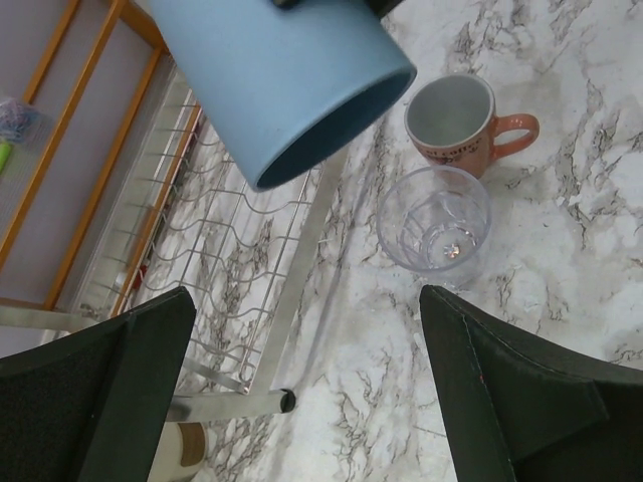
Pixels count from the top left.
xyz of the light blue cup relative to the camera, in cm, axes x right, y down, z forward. (-1.0, -5.1, 12.2)
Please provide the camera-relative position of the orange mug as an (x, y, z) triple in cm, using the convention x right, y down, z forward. (11.1, -10.3, 33.5)
